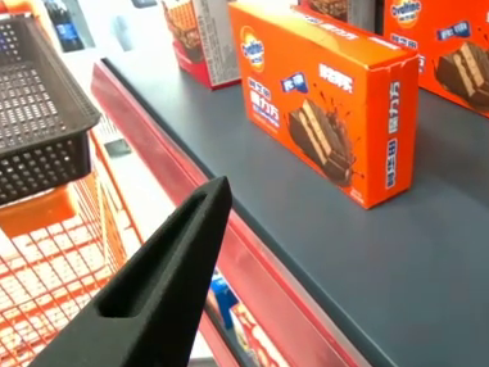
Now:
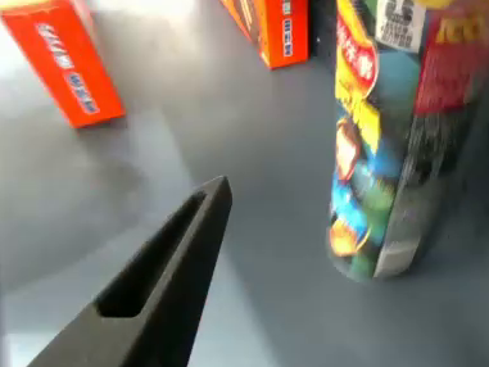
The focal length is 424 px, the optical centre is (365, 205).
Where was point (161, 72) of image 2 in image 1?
hidden
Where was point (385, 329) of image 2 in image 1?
out of view
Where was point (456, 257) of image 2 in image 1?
out of view
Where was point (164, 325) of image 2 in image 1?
on the gripper
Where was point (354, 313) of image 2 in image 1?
out of view
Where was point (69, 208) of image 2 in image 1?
[440, 277]
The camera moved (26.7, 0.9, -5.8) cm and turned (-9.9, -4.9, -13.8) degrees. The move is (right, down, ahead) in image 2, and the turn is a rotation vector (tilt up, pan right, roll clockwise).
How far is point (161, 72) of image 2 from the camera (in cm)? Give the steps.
Match in image 1: hidden, so can't triangulate
Depth ≈ 40.3 cm
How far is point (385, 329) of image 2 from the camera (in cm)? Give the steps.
Match in image 1: out of view, so can't triangulate
Depth ≈ 26.9 cm
